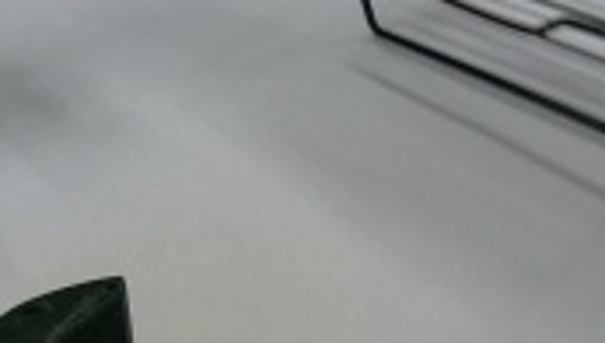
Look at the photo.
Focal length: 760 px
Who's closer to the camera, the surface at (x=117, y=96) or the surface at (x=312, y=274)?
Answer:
That's the surface at (x=312, y=274).
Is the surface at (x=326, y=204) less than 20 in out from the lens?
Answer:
yes
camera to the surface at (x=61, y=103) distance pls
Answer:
It's roughly 15.8 in from the lens.
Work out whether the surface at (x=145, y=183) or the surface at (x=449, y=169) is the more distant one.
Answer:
The surface at (x=145, y=183), it's more distant.
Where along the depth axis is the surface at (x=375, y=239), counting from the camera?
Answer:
About 10.3 in.
